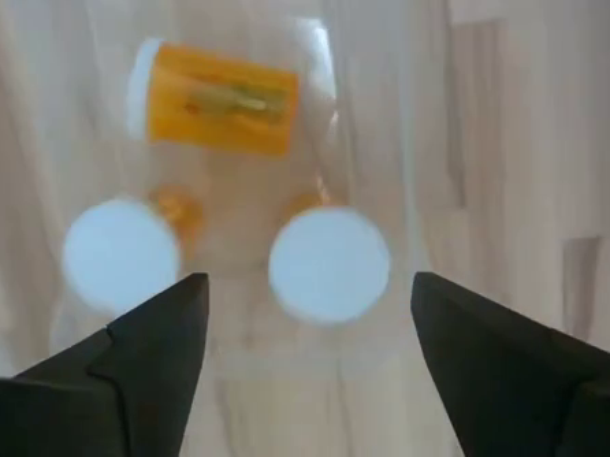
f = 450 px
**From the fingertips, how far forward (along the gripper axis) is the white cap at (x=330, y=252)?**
5.5 cm

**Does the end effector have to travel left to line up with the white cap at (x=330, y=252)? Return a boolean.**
false

